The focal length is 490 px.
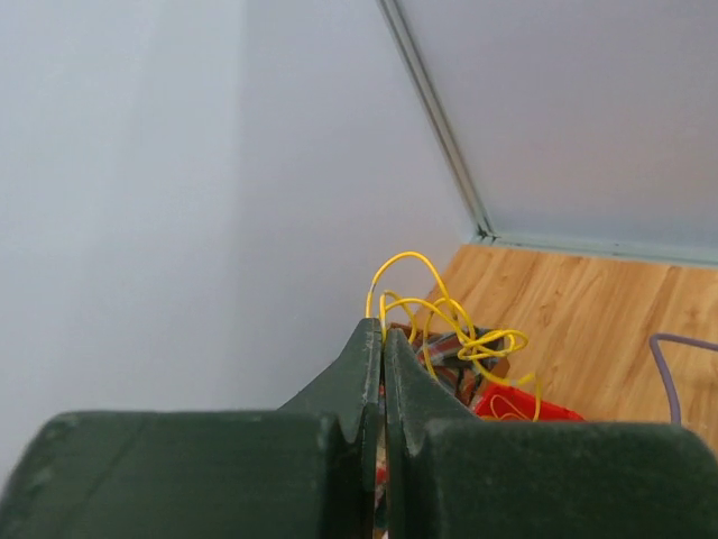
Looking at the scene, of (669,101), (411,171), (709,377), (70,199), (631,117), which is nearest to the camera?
(70,199)

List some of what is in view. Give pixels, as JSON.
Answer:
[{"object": "yellow cable", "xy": [440, 317]}]

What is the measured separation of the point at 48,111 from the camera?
0.559m

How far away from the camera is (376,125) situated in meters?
0.899

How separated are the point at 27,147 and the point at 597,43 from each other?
77.5 cm

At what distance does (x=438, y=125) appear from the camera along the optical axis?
999 mm

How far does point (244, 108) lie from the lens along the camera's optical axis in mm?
718

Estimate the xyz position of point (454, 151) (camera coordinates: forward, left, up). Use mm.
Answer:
(1033, -206, 254)

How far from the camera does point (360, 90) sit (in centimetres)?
86.3

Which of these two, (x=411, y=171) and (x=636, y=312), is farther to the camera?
(x=411, y=171)

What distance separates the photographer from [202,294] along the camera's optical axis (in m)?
0.711

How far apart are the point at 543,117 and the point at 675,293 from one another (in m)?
0.381

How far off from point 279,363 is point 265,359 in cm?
3.0

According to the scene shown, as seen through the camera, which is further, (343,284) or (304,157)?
(343,284)

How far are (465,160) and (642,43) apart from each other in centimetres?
42.0

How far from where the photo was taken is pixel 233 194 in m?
0.726

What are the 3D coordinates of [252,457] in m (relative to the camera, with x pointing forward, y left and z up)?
(0.033, 0.007, -0.013)

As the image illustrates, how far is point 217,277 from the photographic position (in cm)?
72.3
